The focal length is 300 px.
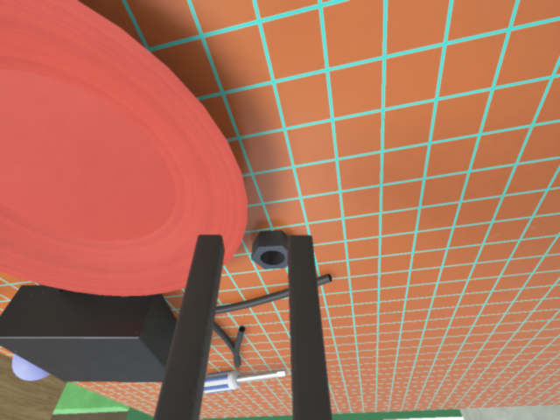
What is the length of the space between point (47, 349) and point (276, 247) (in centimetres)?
20.8

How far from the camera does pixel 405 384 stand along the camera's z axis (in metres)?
0.45

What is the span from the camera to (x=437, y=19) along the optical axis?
0.11 meters

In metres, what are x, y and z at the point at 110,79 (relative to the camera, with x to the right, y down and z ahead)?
(-0.068, -0.052, 0.119)

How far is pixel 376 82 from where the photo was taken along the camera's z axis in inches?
5.11

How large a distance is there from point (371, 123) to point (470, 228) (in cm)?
11.2

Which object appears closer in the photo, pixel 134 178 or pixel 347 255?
pixel 134 178

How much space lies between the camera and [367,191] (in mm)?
174

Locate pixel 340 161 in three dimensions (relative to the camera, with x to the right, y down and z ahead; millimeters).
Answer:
(33, -26, 160)

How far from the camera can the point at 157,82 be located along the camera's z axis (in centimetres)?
11.2

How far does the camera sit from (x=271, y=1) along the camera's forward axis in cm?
10.9

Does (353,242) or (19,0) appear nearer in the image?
(19,0)

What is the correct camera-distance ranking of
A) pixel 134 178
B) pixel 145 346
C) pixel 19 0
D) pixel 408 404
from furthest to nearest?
1. pixel 408 404
2. pixel 145 346
3. pixel 134 178
4. pixel 19 0

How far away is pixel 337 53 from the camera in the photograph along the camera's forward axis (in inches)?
4.79

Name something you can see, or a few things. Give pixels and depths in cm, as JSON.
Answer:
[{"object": "plate", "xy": [104, 158], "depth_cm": 15.5}, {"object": "box", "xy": [89, 334], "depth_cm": 22.1}, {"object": "nut", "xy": [268, 243], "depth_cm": 19.2}, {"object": "screwdriver", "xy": [234, 379], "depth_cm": 39.0}]

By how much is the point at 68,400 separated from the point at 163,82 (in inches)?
61.32

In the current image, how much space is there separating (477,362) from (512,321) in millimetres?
120

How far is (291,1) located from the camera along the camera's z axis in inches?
4.30
